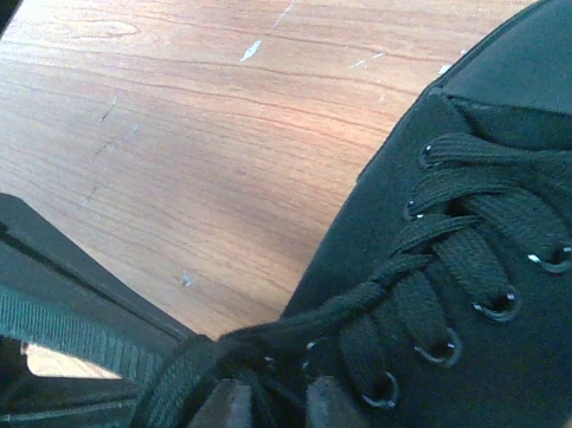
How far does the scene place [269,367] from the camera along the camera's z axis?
0.107 meters

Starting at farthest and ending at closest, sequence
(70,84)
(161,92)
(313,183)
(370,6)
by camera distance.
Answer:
1. (70,84)
2. (161,92)
3. (370,6)
4. (313,183)

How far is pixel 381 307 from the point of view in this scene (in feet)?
0.357

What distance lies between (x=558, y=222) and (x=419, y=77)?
105 millimetres

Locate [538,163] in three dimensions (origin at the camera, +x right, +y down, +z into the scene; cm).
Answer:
(5.9, -1.2, 11.0)

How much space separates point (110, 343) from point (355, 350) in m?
0.054

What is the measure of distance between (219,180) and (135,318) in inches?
4.64

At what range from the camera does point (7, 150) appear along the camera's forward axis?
312 mm

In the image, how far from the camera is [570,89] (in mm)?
115

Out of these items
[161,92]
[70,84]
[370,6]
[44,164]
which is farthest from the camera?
[70,84]

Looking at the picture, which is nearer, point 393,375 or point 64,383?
point 393,375

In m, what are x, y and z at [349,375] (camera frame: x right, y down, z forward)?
(0.014, 0.036, 0.103)

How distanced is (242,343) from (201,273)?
94mm

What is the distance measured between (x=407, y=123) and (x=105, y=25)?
25.9 centimetres

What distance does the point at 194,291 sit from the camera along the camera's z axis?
0.198 metres

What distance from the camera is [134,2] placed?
315mm

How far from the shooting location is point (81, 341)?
9.5 cm

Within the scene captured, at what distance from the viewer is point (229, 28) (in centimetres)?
25.9

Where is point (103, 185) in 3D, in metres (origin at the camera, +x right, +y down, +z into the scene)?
(-0.100, -0.016, 0.253)

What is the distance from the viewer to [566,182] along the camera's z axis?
0.106 m

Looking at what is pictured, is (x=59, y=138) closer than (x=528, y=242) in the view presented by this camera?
No

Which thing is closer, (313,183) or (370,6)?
(313,183)

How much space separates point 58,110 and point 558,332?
306 mm
